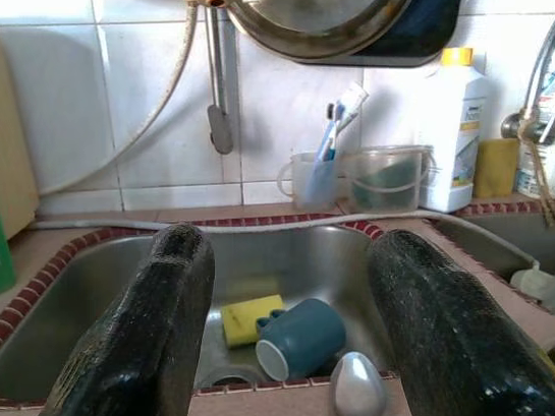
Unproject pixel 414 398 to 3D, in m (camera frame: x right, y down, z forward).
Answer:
(0.027, 0.037, 0.079)

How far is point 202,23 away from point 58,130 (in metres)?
0.261

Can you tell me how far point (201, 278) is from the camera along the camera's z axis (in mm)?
88

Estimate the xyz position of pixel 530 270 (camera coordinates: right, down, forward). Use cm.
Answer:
(39.8, 9.8, 65.7)

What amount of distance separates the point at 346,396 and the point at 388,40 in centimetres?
49.3

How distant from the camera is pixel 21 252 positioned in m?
0.497

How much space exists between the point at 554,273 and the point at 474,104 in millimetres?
326

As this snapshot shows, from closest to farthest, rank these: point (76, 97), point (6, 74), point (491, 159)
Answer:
point (6, 74) → point (76, 97) → point (491, 159)

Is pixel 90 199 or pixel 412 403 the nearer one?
pixel 412 403

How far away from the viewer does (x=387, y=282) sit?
0.094 m

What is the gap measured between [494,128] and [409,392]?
0.710 meters

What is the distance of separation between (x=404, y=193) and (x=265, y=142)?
22.3 centimetres

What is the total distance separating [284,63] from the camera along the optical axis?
61.1 centimetres

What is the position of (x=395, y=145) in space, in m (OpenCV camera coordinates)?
(0.188, -0.099, 0.667)

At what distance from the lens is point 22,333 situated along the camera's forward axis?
14.65 inches

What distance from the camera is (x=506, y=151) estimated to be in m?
0.667

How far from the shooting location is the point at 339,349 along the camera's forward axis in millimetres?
520

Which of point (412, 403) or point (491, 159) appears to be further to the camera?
point (491, 159)

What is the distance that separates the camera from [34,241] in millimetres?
530

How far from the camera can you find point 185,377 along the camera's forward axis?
0.072 m

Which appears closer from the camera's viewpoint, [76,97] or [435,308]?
[435,308]

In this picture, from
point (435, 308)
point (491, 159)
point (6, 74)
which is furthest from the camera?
point (491, 159)

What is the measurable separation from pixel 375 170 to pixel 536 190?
0.299 m
